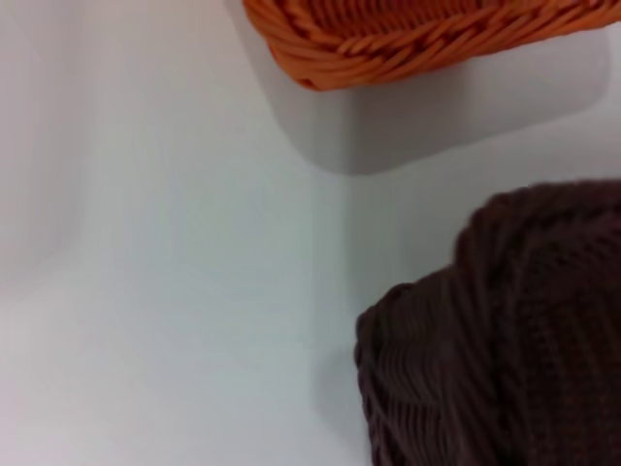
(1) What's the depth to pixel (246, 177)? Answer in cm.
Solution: I'd say 27.3 centimetres.
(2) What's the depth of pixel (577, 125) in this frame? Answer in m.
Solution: 0.320 metres, roughly.
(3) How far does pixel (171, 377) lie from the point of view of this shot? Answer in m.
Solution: Close to 0.257 metres.
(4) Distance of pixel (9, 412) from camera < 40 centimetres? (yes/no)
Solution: Yes
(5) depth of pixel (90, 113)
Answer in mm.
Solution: Roughly 257 millimetres from the viewpoint.
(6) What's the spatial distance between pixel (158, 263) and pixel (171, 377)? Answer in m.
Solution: Roughly 0.050 metres.
